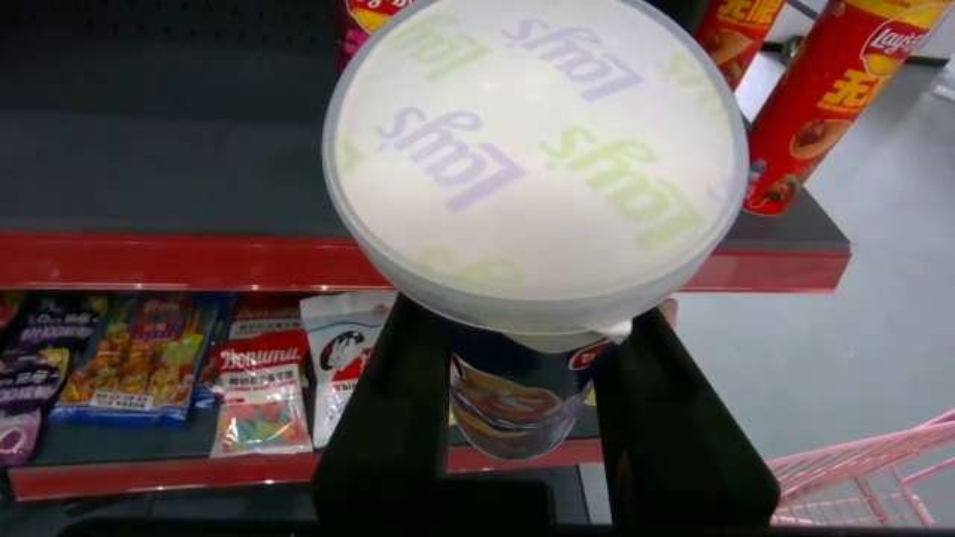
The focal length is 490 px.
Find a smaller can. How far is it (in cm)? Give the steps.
Position in the image: (867, 35)
Edges: (793, 60), (859, 114)
Size in the image = sqrt((859 - 793)^2 + (114 - 60)^2) = 85 px
Physical size ≈ 6.3 cm
Distance from the camera = focal length * physical size / size in the image = 490 * 6.3 / 85 = 36.3 cm
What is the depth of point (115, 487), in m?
0.634
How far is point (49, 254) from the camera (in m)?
0.323
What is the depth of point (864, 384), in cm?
149.7
